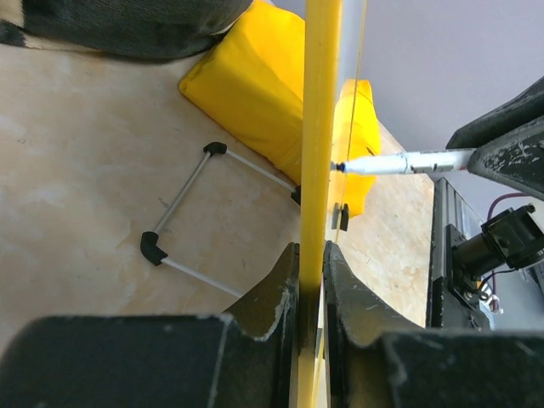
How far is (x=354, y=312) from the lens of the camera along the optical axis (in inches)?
3.11

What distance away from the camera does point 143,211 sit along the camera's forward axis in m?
0.28

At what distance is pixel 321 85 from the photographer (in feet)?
0.23

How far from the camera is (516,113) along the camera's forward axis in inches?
6.48

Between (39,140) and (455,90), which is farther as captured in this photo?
(455,90)

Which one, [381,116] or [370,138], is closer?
[370,138]

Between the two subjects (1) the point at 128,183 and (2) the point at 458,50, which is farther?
(2) the point at 458,50

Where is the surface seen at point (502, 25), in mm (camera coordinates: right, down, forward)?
(454, -353, 672)

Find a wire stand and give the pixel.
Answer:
[177,201]

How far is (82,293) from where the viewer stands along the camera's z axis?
0.23 m

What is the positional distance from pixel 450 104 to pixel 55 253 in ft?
2.62

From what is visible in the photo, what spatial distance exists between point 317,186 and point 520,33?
32.36 inches

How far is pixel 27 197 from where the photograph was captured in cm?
23.7

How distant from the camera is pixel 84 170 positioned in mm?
271

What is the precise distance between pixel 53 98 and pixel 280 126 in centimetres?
20.0

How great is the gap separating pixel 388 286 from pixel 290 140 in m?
0.21

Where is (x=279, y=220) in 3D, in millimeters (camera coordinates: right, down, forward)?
(8, 17, 375)

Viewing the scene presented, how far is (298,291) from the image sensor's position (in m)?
0.10
